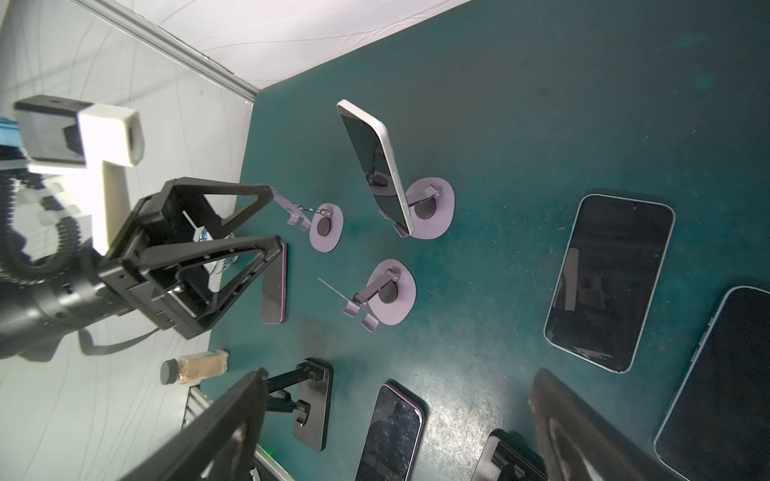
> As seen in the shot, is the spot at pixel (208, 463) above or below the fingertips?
below
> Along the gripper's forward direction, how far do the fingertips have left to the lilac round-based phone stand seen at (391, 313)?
23.7 cm
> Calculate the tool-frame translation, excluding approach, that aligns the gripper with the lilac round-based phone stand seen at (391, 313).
left by 0.6 cm; down by 18.0 cm
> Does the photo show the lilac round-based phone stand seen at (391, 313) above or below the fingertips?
above
